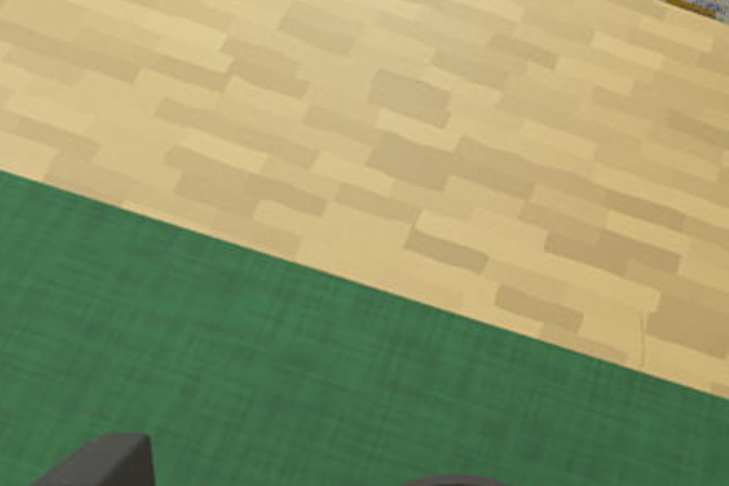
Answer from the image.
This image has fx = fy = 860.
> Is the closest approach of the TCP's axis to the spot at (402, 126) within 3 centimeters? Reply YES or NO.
NO.
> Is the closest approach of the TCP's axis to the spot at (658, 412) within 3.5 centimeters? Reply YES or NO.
NO.
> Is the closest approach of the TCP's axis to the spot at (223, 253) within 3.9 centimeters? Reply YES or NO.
NO.
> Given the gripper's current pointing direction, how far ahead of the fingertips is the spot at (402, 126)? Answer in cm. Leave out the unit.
20.1
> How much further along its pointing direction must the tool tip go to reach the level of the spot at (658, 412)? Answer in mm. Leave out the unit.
136
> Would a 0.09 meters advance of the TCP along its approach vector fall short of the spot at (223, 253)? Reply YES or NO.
YES.
